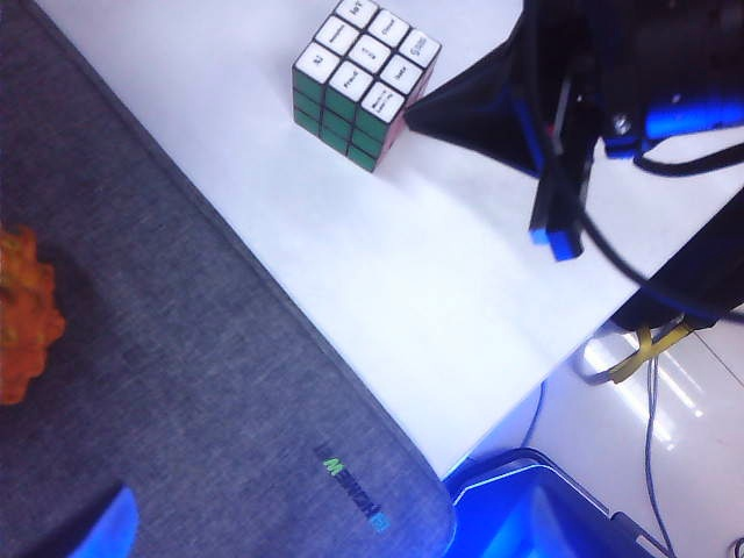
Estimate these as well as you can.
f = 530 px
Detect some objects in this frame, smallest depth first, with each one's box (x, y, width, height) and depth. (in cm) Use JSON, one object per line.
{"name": "orange spiky ball", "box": [0, 227, 65, 178], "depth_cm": 21.9}
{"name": "dark gray fabric mat", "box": [0, 0, 453, 558], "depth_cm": 25.8}
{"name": "rubik's cube", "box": [293, 0, 148, 172], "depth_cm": 26.5}

